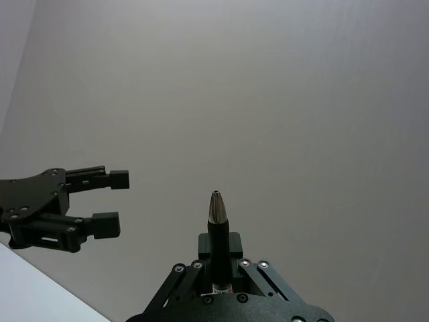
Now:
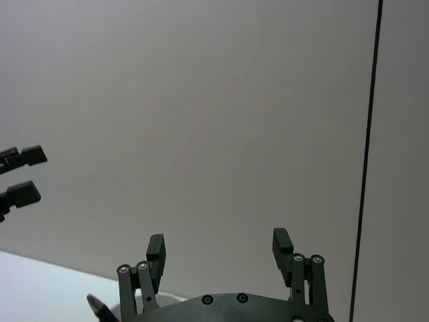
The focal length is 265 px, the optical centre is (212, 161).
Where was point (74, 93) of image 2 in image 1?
[156, 129]
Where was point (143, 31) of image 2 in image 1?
[243, 91]
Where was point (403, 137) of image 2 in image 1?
out of view
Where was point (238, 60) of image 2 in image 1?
[339, 142]
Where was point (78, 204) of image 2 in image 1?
[121, 238]
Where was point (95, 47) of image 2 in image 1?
[190, 94]
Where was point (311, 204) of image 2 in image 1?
out of view
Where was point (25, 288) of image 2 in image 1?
[40, 311]
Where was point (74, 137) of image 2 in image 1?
[141, 170]
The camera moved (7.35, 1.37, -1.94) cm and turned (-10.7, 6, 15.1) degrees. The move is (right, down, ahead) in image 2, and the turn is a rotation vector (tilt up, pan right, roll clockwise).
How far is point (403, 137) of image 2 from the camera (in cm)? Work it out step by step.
Same point in image 1: out of view, so can't triangulate
Depth ≈ 30.6 cm
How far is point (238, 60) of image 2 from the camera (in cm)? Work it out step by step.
Same point in image 1: (339, 142)
Lens distortion: small
Without the rotation = (339, 142) rotated by (10.7, -6, -15.1) degrees = (295, 64)
Shift in x = 295 - 238 = 57 px
Pixels from centre = 295 - 212 = 83 px
Depth = (focal length · move right - pixels from centre · move ahead) / shift = (265 · 7.35 - 83 · (-1.94)) / 57 = (1947.75 - (-161.02)) / 57 = 2108.77 / 57 = 37.0 cm
